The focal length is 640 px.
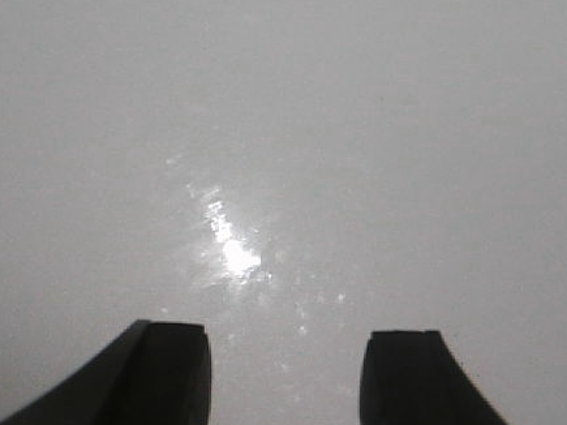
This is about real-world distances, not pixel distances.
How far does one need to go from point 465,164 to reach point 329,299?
0.410 ft

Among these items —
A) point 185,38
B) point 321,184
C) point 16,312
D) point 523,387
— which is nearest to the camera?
point 523,387

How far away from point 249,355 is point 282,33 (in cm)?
24.0

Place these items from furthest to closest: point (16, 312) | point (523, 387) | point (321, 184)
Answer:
1. point (321, 184)
2. point (16, 312)
3. point (523, 387)

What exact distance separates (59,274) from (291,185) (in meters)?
0.139

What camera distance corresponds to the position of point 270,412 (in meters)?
0.305

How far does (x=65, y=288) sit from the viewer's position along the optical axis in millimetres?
343

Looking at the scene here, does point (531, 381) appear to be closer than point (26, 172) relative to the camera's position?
Yes

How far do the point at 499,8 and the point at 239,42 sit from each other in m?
0.192

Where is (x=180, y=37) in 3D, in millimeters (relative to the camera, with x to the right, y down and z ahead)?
(-72, -123, 454)

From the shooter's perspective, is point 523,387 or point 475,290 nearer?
point 523,387

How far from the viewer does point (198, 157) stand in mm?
393

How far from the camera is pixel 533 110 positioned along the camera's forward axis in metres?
0.413

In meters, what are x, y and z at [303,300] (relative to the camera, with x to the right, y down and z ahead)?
(0.010, 0.047, 0.338)

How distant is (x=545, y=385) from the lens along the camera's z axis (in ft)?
1.023

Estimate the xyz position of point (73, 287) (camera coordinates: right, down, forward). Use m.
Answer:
(-0.112, 0.040, 0.344)

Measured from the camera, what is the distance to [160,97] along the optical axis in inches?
16.58

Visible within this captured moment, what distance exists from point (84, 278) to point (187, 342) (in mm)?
256

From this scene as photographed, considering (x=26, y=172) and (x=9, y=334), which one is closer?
(x=9, y=334)

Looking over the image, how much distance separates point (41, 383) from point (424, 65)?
307 millimetres

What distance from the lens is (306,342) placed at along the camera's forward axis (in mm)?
325

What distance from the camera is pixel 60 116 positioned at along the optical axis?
41.2 centimetres

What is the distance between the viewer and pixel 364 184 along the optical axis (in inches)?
14.97
